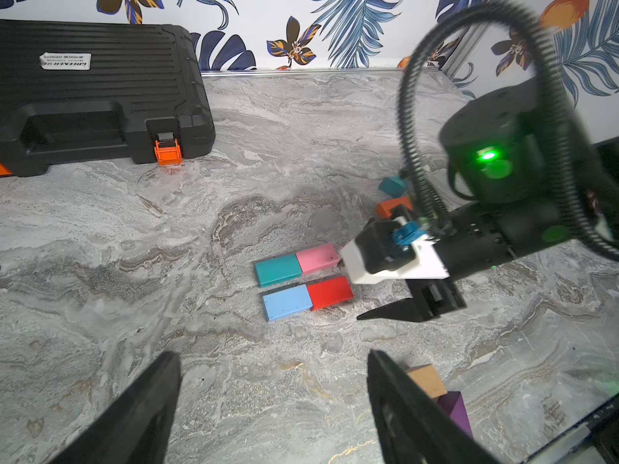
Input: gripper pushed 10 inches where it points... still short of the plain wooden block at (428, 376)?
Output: No.
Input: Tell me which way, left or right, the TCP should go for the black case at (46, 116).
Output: Confirmed: left.
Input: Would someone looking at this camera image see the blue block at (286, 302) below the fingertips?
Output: No.
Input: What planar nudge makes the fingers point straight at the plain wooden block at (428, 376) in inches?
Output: You'd go 6.9 inches right and 7.6 inches down.
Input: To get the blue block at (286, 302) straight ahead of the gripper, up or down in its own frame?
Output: The gripper should go down.
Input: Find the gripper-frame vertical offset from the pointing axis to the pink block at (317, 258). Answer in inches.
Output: Move 4.9 inches down.
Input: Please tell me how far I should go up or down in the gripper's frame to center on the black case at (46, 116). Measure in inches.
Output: You need 1.8 inches up.
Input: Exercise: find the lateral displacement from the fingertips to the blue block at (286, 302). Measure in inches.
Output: It comes to 0.6 inches right.
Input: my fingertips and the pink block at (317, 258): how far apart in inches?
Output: The gap is 11.0 inches.
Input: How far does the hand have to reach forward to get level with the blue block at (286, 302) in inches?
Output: Approx. 7.4 inches.
